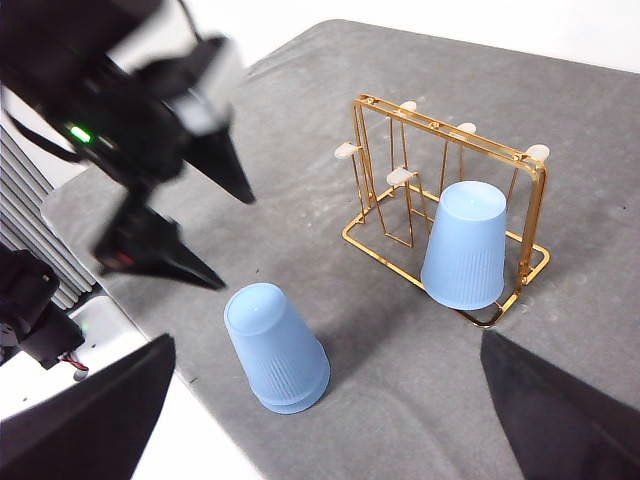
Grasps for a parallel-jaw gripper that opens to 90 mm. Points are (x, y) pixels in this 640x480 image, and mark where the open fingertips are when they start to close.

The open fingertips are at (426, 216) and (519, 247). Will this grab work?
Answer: Yes

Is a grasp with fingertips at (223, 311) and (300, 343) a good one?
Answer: Yes

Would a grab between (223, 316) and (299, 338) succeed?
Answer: Yes

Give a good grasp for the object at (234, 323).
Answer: [[232, 364], [284, 284]]

